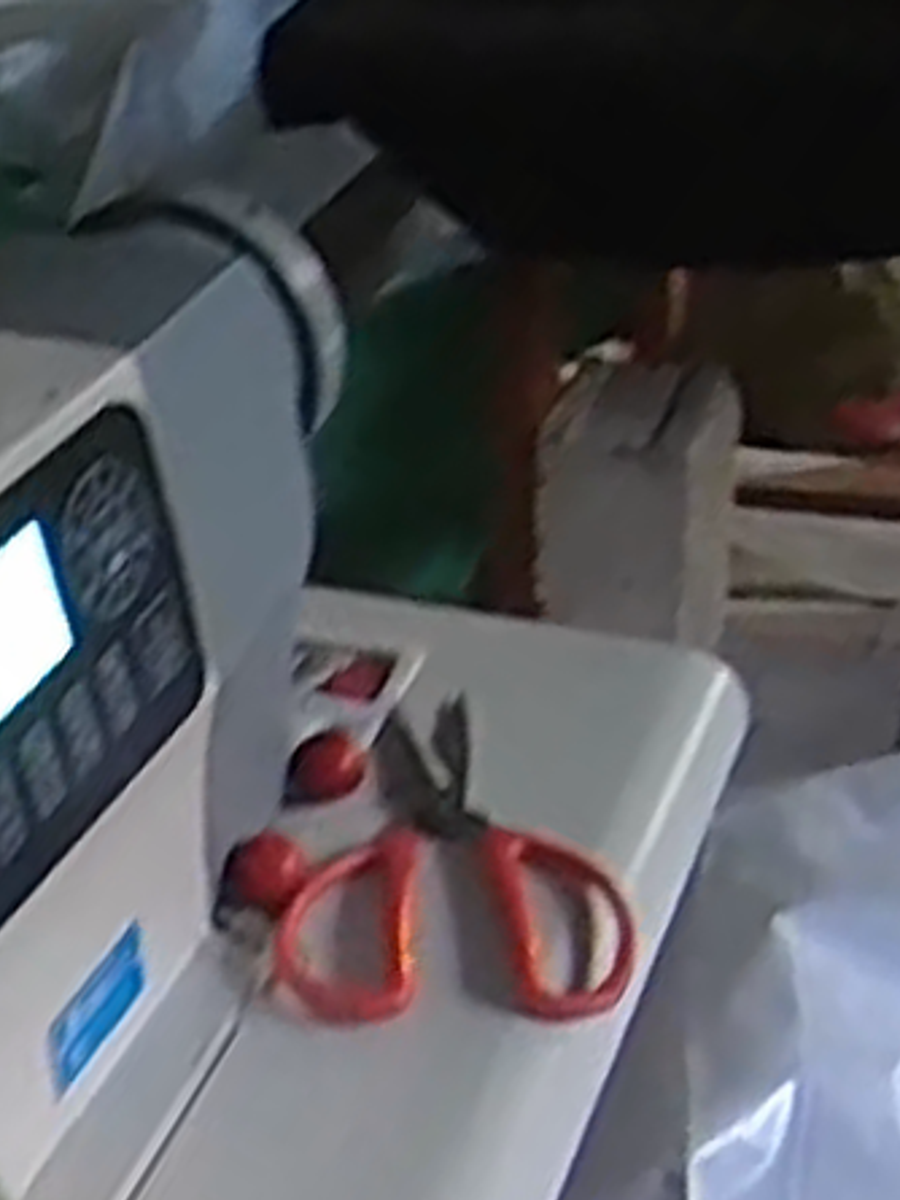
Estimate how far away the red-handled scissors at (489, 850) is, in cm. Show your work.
Opposite edges: (271, 908), (633, 908)
Actual span across the view ≈ 13.4 cm
Apparent span = 633 - 271 = 362 px
Focal length ≈ 1900 px
Distance from the camera = focal length · actual span / apparent span = 1900 · 13.4 / 362 = 70.3 cm
